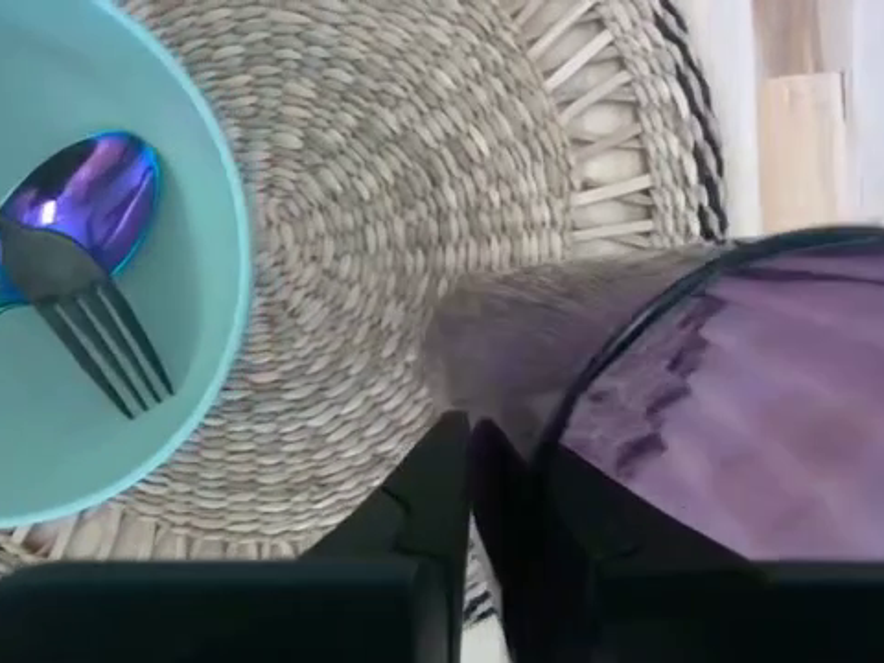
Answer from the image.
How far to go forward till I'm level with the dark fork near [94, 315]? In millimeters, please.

The dark fork near [94, 315] is 94 mm ahead.

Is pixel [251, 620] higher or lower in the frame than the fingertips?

In the frame, pixel [251, 620] appears lower than the fingertips.

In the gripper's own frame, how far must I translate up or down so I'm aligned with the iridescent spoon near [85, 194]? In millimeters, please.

Move 31 mm up.

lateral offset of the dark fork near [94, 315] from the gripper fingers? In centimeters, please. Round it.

12 cm left, approximately.

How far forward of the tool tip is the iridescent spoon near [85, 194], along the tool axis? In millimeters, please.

Still 105 mm.

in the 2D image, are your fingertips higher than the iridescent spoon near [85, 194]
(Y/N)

N.

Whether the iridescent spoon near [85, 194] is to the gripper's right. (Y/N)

N

